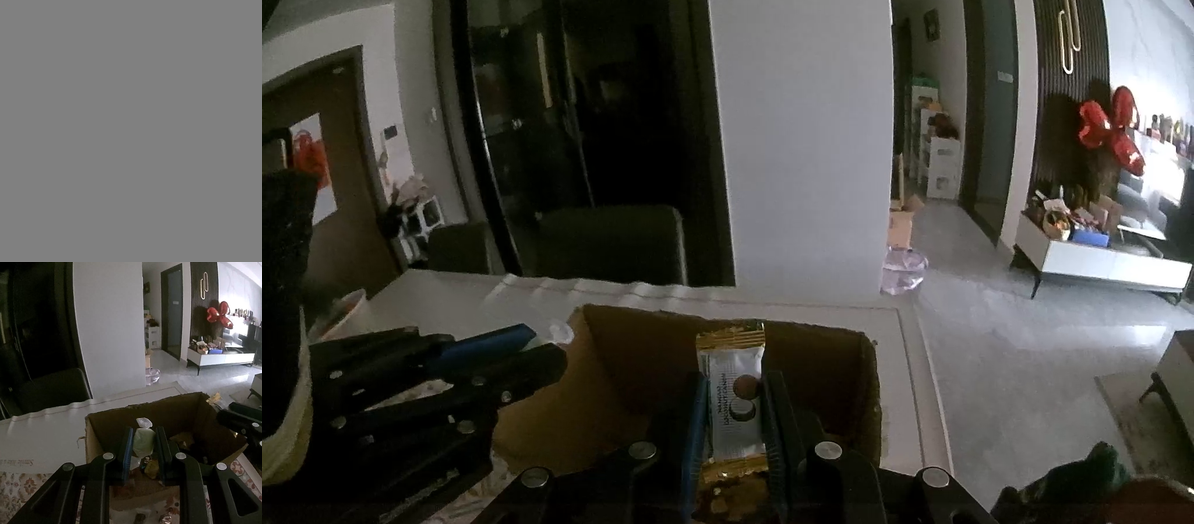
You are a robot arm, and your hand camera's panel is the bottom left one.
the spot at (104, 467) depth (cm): 6.7
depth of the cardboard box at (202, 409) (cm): 25.6
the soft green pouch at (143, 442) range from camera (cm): 11.2
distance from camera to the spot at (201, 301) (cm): 169.8
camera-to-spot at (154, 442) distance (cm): 11.1
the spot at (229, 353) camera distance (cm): 197.9
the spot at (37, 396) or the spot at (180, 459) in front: spot at (180, 459)
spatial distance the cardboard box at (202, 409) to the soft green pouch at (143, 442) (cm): 20.2
